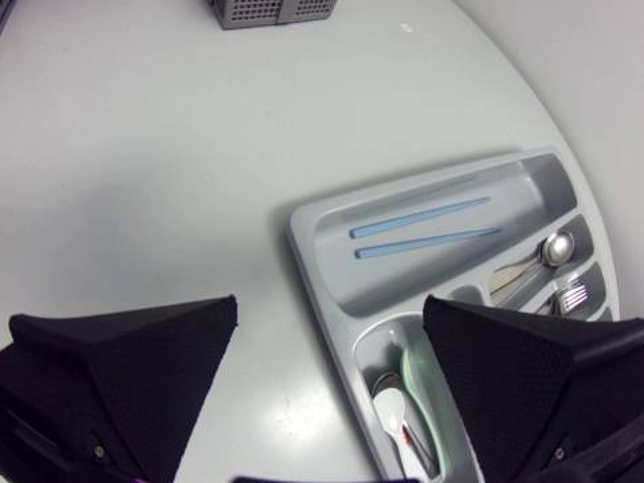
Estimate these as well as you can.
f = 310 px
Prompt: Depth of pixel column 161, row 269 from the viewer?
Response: around 0.194 meters

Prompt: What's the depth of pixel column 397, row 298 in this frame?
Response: around 0.217 meters

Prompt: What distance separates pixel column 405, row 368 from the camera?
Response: around 0.210 meters

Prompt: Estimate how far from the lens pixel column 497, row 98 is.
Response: around 0.380 meters

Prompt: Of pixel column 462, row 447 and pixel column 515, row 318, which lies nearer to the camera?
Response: pixel column 515, row 318

